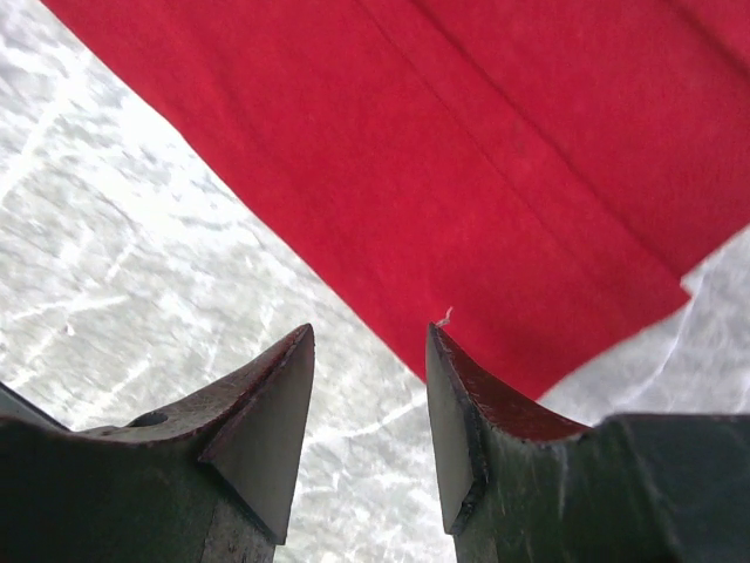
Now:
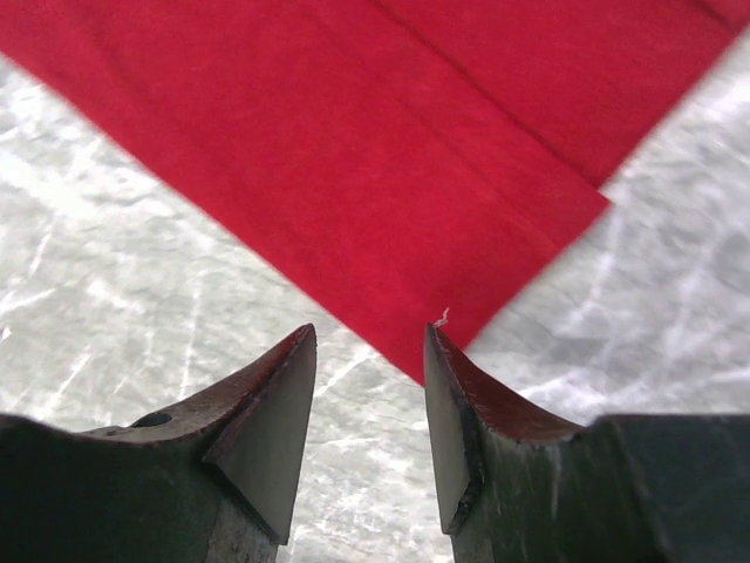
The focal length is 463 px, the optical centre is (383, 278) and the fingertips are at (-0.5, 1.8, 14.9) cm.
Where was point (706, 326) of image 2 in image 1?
out of view
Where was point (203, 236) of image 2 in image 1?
[284, 268]
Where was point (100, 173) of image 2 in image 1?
[194, 196]
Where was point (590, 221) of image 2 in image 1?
[667, 310]
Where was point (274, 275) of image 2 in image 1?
[348, 313]
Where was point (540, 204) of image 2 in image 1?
[622, 288]
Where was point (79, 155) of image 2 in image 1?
[177, 177]
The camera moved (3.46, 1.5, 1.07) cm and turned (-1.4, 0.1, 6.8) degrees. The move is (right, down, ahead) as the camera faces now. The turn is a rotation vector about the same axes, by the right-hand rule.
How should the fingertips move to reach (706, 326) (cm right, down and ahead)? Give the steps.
Same point in image 1: out of view, so can't triangulate
Depth ≈ 17.7 cm
Right of the camera ≈ 12.5 cm
Down from the camera ≈ 1.9 cm
Offset = (right, down, depth) - fingertips = (12.5, 1.9, 17.7) - (-0.5, 1.8, 14.9) = (13.0, 0.1, 2.8) cm
Between the fingers? no
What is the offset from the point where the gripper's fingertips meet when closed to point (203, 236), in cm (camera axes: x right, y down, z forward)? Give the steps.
Same point in image 1: (284, 268)
Lens distortion: small
With the camera's turn undone = (284, 268) rotated by (1.4, -0.1, -6.8) degrees = (282, 269)
Disparity in x = 282 - 203 = 79 px
Pixels from centre = 282 - 383 = -101 px
Depth = (focal length × move right - pixels from centre × move ahead) / disparity = (463 × 3.46 - (-101) × 1.07) / 79 = (1601.98 - (-108.07)) / 79 = 1710.05 / 79 = 21.6 cm
Right of the camera = (x - centre x) × depth / focal length = (203 - 383) × 21.6 / 463 = -8.4 cm
Down from the camera = (y - centre y) × depth / focal length = (236 - 278) × 21.6 / 463 = -2.0 cm
Offset = (right, down, depth) - fingertips = (-8.4, -2.0, 21.6) - (-0.5, 1.8, 14.9) = (-7.9, -3.8, 6.7) cm
Between the fingers? no
